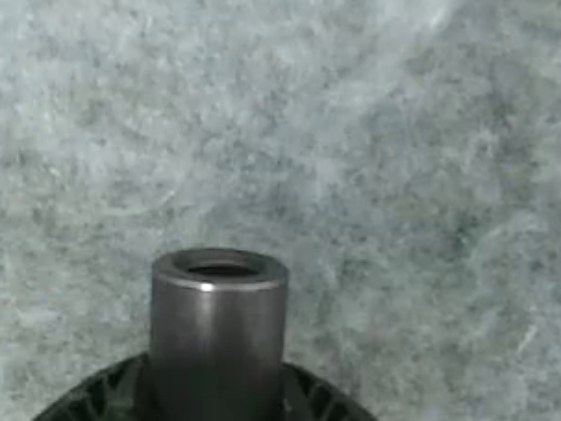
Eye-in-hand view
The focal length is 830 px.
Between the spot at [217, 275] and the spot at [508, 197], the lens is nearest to the spot at [217, 275].
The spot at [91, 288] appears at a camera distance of 132 millimeters.
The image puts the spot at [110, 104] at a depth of 133 millimeters.
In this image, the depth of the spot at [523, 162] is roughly 142 millimeters.
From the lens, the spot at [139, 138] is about 133 millimeters away.
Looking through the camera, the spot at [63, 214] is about 131 millimeters away.
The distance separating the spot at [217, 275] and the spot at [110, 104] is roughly 33 millimeters.
